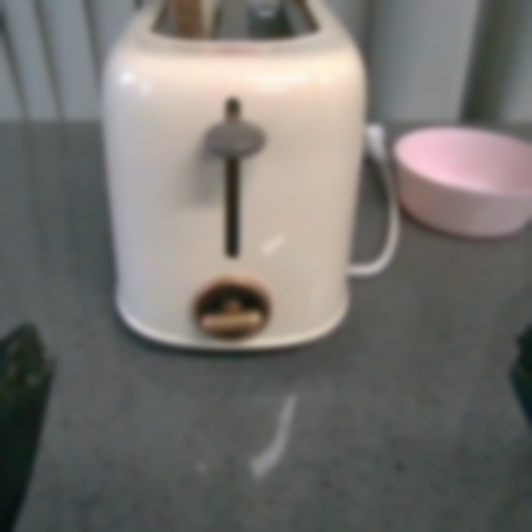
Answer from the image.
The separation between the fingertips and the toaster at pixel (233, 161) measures 0.137 meters.
